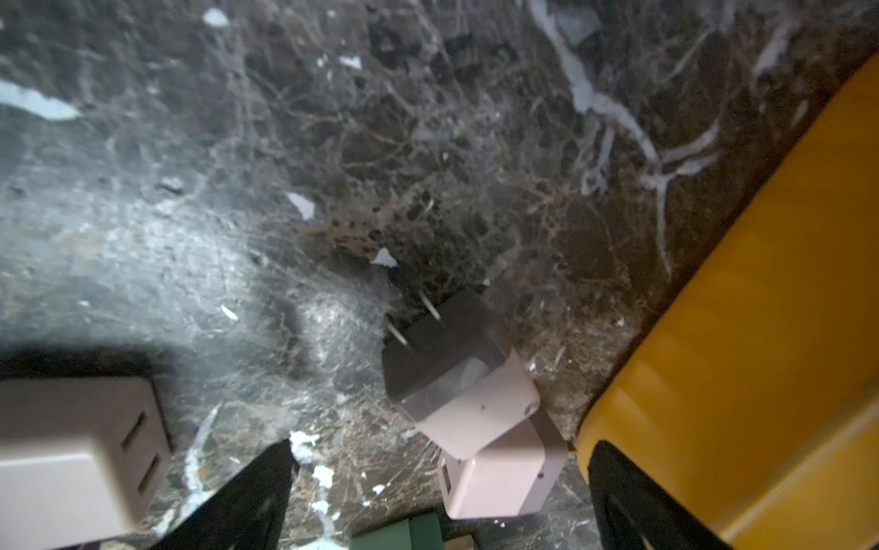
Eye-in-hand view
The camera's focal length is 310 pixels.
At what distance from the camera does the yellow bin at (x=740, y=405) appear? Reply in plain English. 102 mm or so.
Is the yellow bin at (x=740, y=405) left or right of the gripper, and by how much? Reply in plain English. About 101 mm right.
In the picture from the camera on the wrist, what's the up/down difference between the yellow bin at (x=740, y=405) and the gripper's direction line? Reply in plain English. A correction of 7 mm up.
